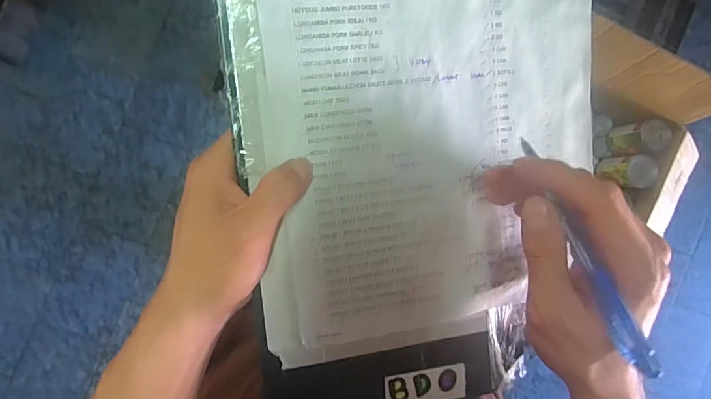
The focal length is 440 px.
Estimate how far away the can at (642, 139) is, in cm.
105.2
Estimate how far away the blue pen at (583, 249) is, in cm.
23.0
